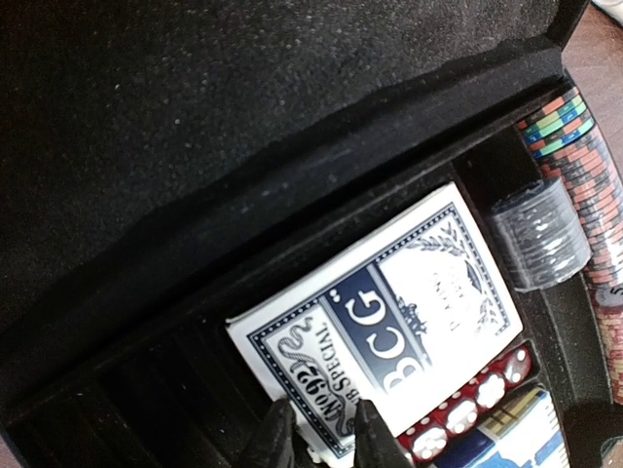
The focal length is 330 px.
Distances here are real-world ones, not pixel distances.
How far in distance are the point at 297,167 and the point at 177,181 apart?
0.031m

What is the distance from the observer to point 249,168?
0.082 meters

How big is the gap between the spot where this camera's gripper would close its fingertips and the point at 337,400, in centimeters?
0.8

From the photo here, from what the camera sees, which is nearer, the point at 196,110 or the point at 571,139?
the point at 196,110

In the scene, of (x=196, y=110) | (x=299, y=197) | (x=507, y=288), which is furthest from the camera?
(x=507, y=288)

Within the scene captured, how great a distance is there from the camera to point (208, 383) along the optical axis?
0.091m

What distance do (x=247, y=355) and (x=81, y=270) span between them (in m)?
0.052

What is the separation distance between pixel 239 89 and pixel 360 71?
0.116 feet

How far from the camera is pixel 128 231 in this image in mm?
75

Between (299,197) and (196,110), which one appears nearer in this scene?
(196,110)

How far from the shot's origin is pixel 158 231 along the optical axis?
77 millimetres

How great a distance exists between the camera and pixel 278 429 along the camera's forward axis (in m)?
0.074

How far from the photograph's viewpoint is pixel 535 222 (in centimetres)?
9.9

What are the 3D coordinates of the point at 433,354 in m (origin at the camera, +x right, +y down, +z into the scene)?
(0.037, 0.036, 0.097)

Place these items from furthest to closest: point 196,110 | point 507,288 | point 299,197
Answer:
1. point 507,288
2. point 299,197
3. point 196,110

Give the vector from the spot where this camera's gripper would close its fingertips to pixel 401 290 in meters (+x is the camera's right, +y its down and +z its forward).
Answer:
(0.023, -0.039, 0.003)

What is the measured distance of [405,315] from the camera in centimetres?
9.5

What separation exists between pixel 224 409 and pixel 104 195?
7.1cm

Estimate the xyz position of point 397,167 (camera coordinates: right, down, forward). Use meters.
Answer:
(0.024, -0.024, 0.098)

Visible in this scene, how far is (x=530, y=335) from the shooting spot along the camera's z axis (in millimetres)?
112

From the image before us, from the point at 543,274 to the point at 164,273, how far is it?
0.126 m

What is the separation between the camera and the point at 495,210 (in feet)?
0.360

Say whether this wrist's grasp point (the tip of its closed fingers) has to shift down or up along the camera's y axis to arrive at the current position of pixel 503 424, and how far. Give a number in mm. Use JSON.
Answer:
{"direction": "down", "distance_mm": 21}

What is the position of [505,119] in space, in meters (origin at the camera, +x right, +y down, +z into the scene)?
(0.066, -0.044, 0.097)

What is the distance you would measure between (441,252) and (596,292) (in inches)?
3.83

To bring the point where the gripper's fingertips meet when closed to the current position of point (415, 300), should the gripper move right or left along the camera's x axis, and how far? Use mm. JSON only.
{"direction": "right", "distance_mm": 28}

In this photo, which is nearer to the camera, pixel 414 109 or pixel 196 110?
pixel 196 110
